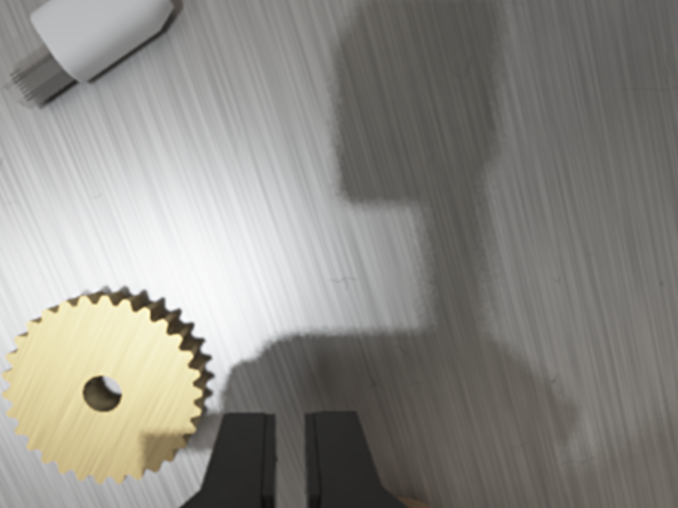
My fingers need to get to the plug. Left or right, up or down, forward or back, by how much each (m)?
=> 0.048 m to the left; 0.081 m up; 0.048 m forward
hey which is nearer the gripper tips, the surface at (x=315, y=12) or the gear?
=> the gear
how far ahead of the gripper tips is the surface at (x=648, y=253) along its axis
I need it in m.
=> 0.044 m
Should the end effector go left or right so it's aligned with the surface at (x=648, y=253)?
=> right
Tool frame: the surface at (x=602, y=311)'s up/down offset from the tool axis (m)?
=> 0.010 m up
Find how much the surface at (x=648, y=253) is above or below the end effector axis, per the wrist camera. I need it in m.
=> 0.026 m up
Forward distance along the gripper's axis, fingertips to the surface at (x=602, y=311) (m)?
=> 0.038 m
